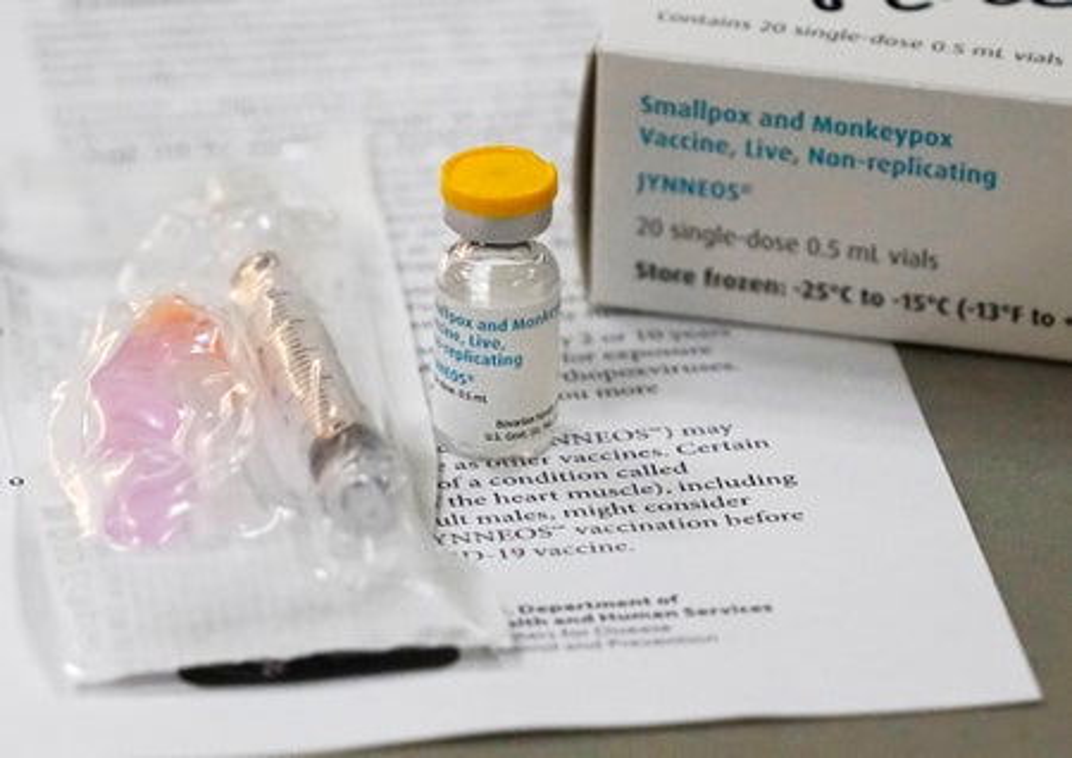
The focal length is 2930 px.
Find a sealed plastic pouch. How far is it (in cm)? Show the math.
Location: (253, 444)
Edge pixels: (229, 663), (277, 163)
Apparent span = √((277 − 229)² + (663 − 163)²) = 502 px
Physical span ≈ 6.3 cm
Distance from the camera = focal length × physical span / apparent span = 2930 × 6.3 / 502 = 36.8 cm
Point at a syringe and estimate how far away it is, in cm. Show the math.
Location: (318, 396)
Edge pixels: (251, 256), (382, 530)
Apparent span = √((382 − 251)² + (530 − 256)²) = 304 px
Physical span ≈ 3.8 cm
Distance from the camera = focal length × physical span / apparent span = 2930 × 3.8 / 304 = 36.6 cm
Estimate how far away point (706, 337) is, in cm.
41.2
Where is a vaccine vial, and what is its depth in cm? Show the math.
Location: (496, 306)
Edge pixels: (494, 456), (499, 146)
Apparent span = √((499 − 494)² + (456 − 146)²) = 310 px
Physical span ≈ 4.0 cm
Distance from the camera = focal length × physical span / apparent span = 2930 × 4.0 / 310 = 37.8 cm
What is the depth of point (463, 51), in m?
0.48
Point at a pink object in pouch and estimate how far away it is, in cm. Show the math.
Location: (160, 420)
Edge pixels: (134, 544), (182, 299)
Apparent span = √((182 − 134)² + (544 − 299)²) = 250 px
Physical span ≈ 3.2 cm
Distance from the camera = focal length × physical span / apparent span = 2930 × 3.2 / 250 = 37.5 cm
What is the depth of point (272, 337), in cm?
38.1
